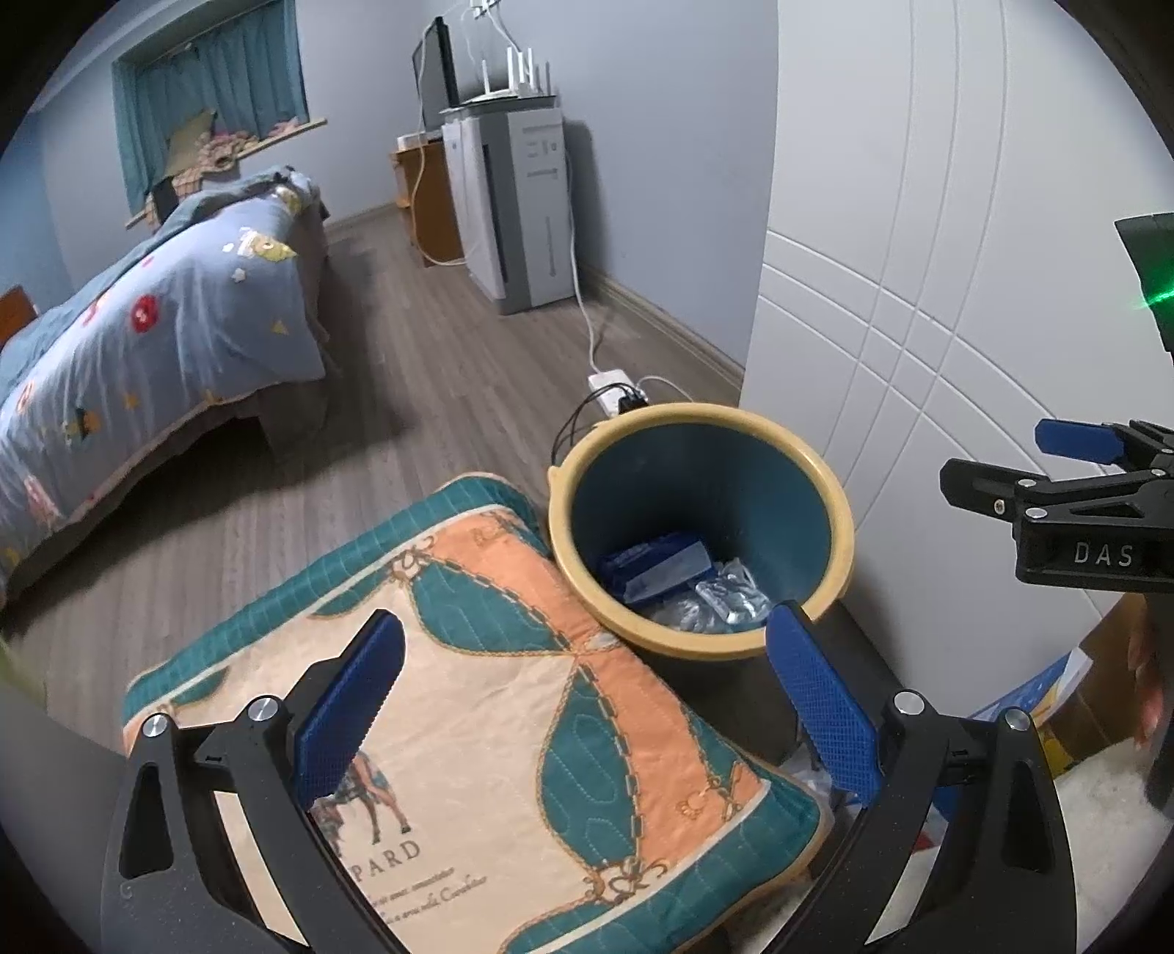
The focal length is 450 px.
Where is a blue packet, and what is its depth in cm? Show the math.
Position in the image: (642, 574)
Endpoints: (644, 542), (666, 596)
Apparent size = √((666 - 644)² + (596 - 542)²) = 58 px
Physical size ≈ 6.7 cm
Distance = focal length · physical size / apparent size = 450 · 6.7 / 58 = 52.0 cm
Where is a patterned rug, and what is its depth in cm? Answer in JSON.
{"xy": [532, 796], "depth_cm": 24.0}
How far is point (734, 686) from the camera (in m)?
0.496
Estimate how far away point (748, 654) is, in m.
0.277
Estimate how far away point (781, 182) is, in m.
0.384
